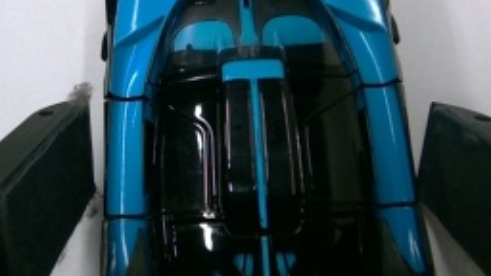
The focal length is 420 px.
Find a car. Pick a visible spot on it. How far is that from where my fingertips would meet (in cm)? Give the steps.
Where the fingertips would meet: at (247, 114), depth ≈ 11.2 cm
Car: at (263, 225), depth ≈ 6.3 cm
Forward = object depth - fingertip depth = 6.3 - 11.2 = -4.9 cm
Right of the fingertips ≈ -0.1 cm
Down from the fingertips ≈ 1.4 cm
Straight-line distance = √(forward² + right² + down²) = √((-4.9)² + (-0.1)² + 1.4²) = 5.1 cm
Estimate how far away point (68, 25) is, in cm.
12.5
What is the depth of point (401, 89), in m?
0.079
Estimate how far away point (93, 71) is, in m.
0.119
